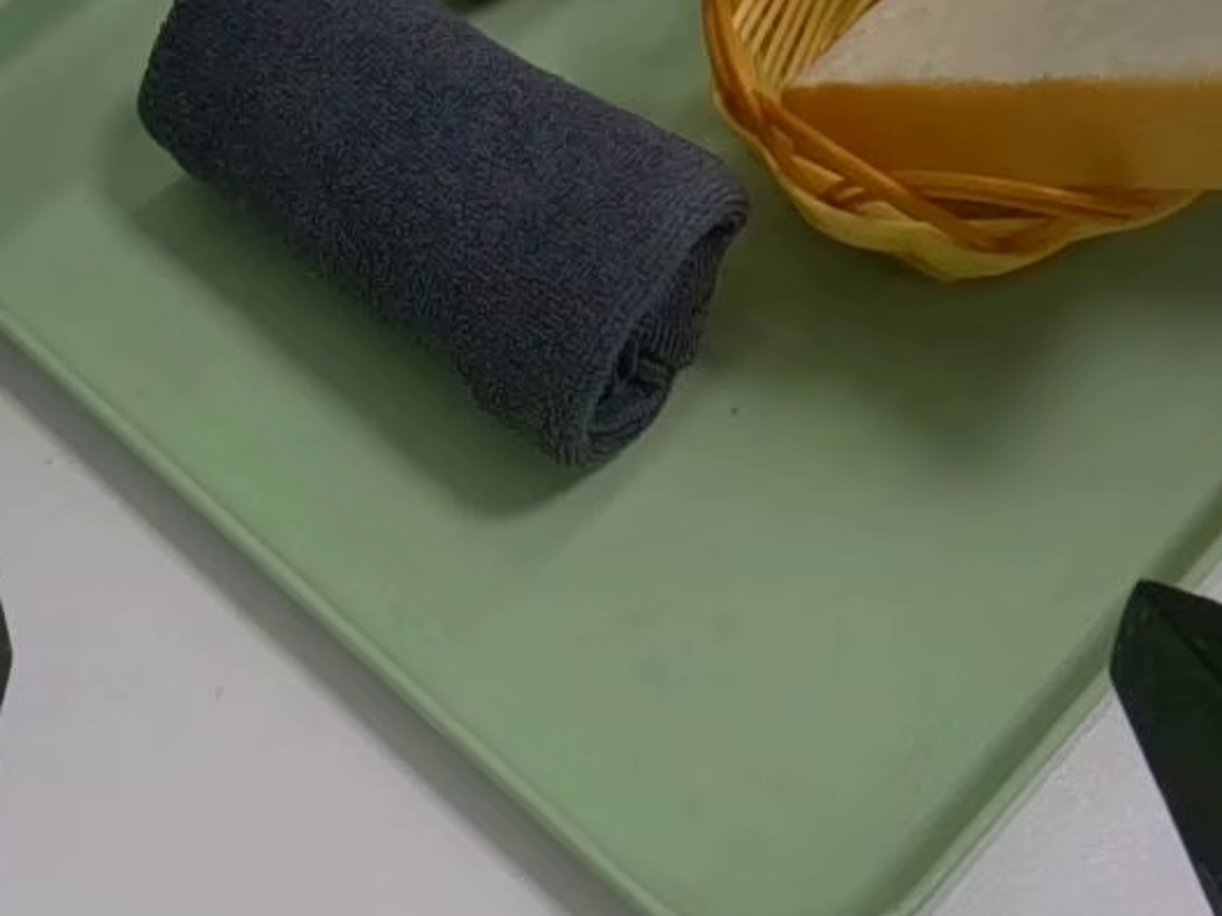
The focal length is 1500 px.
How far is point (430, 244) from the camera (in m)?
0.26
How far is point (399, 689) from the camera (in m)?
0.27
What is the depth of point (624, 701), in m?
0.27
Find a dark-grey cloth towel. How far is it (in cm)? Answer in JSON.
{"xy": [506, 212], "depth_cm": 25.5}
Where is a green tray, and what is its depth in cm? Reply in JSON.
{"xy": [754, 636], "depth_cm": 27.6}
